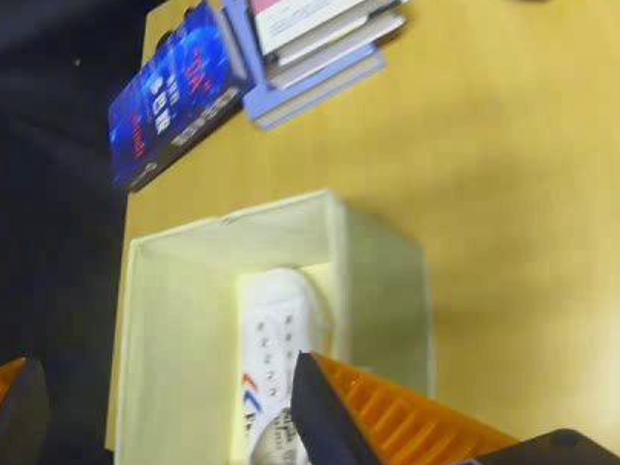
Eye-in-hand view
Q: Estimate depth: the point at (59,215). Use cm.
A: About 101.5 cm.
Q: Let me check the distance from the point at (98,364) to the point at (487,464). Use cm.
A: About 109.5 cm.
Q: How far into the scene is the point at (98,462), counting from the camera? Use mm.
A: About 956 mm.
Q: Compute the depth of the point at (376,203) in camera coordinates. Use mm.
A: About 495 mm.
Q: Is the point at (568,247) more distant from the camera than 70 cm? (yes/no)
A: No.
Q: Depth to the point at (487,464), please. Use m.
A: About 0.084 m.
